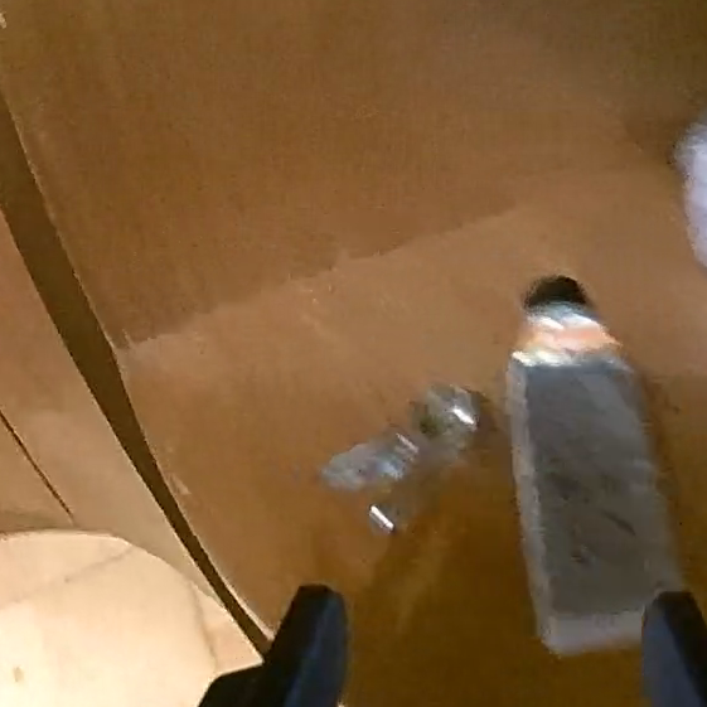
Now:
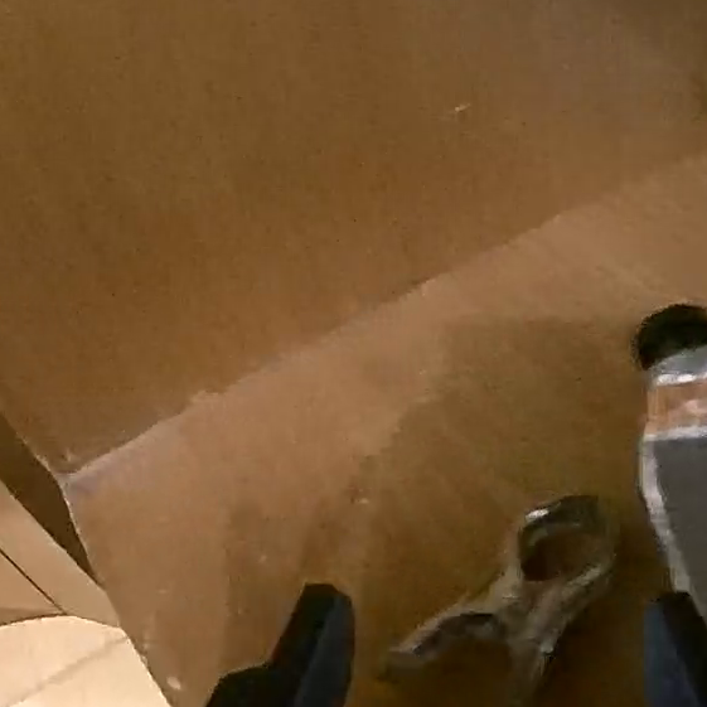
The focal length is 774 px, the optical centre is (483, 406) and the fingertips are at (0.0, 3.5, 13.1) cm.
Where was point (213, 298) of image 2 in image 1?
[244, 233]
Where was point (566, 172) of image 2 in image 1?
[512, 176]
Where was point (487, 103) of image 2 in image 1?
[452, 123]
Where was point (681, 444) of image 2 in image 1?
[541, 367]
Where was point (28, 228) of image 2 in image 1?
[128, 175]
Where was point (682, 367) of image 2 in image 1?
[549, 314]
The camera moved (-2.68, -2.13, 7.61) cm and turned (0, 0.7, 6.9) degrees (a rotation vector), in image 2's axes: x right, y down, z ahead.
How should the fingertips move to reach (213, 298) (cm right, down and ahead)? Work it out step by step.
Same point in image 1: (244, 233)
Lens distortion: too large to triangulate
Depth by eye ≈ 17.6 cm
Right of the camera ≈ -6.5 cm
Down from the camera ≈ -2.6 cm
Offset = (right, down, depth) - fingertips = (-6.5, -2.6, 17.6) - (0.0, 3.5, 13.1) = (-6.5, -6.1, 4.5) cm
Would the fingertips close on that exact spot? no
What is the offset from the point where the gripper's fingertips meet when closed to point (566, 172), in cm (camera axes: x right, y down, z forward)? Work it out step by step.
Same point in image 1: (512, 176)
Lens distortion: small
With the camera's turn undone = (512, 176) rotated by (0, -0.7, -6.9) degrees = (475, 175)
Disparity in x = 475 - 566 = -91 px
Pixels from centre = 475 - 483 = -8 px
Depth = (focal length × move right - pixels from centre × move ahead) / disparity = (774 × (-2.68) - (-8) × 7.61) / (-91) = (-2074.32 - (-60.88)) / (-91) = -2013.44 / (-91) = 22.1 cm
Right of the camera ≈ 2.5 cm
Down from the camera ≈ -6.9 cm
Offset = (right, down, depth) - fingertips = (2.5, -6.9, 22.1) - (0.0, 3.5, 13.1) = (2.5, -10.4, 9.0) cm
Would the fingertips close on that exact spot? no
